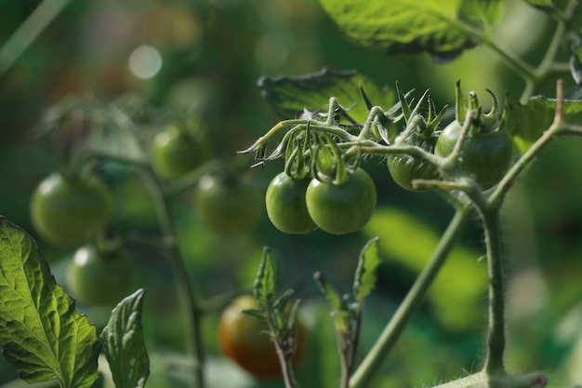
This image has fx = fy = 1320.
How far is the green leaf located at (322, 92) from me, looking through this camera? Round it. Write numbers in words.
fifty-two centimetres
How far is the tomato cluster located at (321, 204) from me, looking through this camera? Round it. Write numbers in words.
forty-three centimetres
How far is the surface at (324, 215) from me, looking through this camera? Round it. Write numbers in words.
forty-three centimetres
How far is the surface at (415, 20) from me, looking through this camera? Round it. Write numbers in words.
fifty-six centimetres
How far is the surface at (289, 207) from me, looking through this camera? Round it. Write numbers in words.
forty-four centimetres
